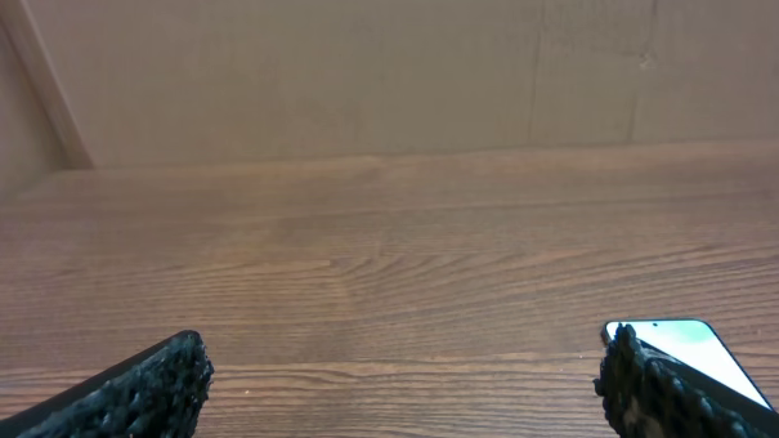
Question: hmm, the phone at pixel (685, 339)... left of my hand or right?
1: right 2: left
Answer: 1

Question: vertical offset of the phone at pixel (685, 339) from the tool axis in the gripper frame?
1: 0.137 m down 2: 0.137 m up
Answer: 1

